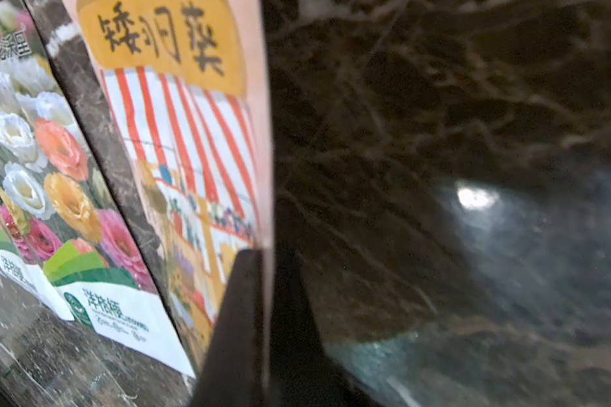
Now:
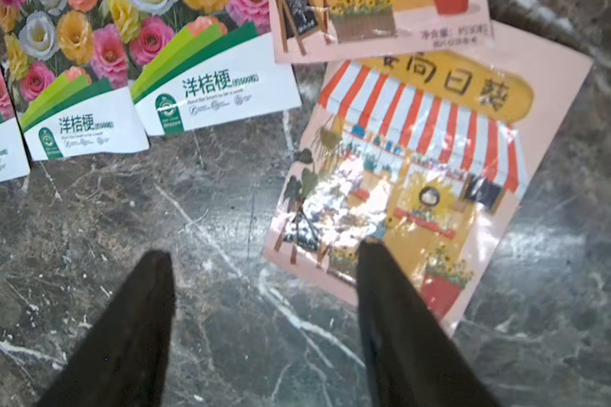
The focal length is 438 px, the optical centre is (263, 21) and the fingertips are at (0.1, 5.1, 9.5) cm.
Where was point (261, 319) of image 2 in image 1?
out of view
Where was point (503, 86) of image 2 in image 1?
out of view
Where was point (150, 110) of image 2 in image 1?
[63, 298]
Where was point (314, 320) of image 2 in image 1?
out of view
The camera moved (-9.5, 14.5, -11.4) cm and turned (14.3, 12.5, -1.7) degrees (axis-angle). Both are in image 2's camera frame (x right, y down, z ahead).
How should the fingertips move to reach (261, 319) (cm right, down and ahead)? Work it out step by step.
In image 1: out of view, so can't triangulate
Depth ≈ 28.9 cm
Right of the camera ≈ -0.1 cm
Down from the camera ≈ 18.4 cm
From the fingertips = (right, down, depth) − fingertips = (-0.1, 18.4, 28.9) − (0.1, 5.1, 9.5) = (-0.2, 13.3, 19.4) cm
If I closed now, would that point be between the fingertips? no
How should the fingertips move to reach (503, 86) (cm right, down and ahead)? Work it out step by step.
In image 1: out of view, so can't triangulate
Depth ≈ 21.1 cm
Right of the camera ≈ 11.6 cm
Down from the camera ≈ 2.9 cm
From the fingertips = (right, down, depth) − fingertips = (11.6, 2.9, 21.1) − (0.1, 5.1, 9.5) = (11.5, -2.2, 11.6) cm
If I closed now, would that point be between the fingertips? no
